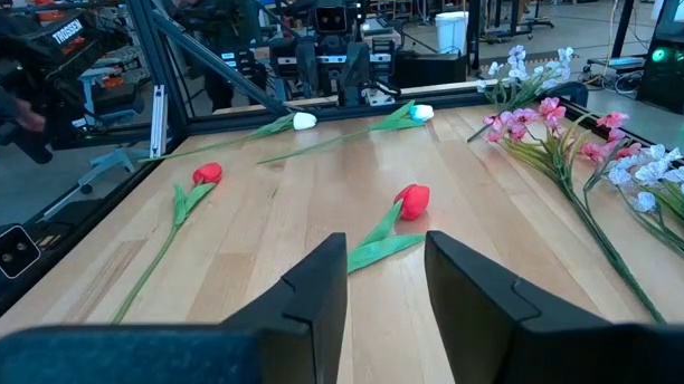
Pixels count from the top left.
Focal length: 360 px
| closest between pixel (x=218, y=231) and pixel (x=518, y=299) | Pixel (x=518, y=299). |
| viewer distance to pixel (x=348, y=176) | 51.5 centimetres. |
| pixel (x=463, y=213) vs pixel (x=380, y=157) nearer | Pixel (x=463, y=213). |
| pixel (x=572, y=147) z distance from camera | 50.0 centimetres. |
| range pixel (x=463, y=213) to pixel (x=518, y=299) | 35.4 centimetres. |
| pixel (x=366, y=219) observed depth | 41.4 centimetres. |
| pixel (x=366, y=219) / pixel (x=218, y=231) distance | 17.3 centimetres. |
